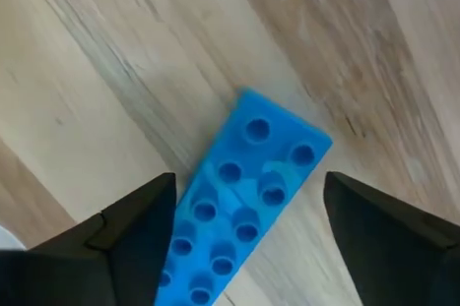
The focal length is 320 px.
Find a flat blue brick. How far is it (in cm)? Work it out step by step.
Location: (243, 213)
Edge pixels: (188, 188), (265, 234)
Span in the image = √((265 - 188)² + (234 - 188)²) = 90 px
True span ≈ 3.0 cm
Distance = focal length · true span / span in the image = 320 · 3.0 / 90 = 10.7 cm
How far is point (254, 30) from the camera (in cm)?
9.7
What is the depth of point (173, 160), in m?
0.111
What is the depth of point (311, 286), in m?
0.128
